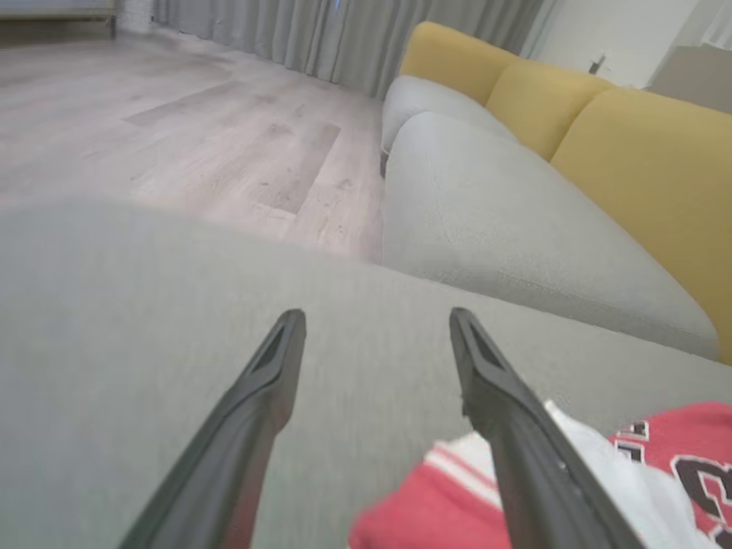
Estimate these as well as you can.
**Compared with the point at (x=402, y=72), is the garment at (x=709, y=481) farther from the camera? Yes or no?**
No.

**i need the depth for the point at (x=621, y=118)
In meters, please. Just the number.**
1.170

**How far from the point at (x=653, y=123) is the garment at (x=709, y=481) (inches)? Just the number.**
45.3

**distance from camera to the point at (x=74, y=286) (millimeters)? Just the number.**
240

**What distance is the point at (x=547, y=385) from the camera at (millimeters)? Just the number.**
286

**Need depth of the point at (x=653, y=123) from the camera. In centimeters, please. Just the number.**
102.9

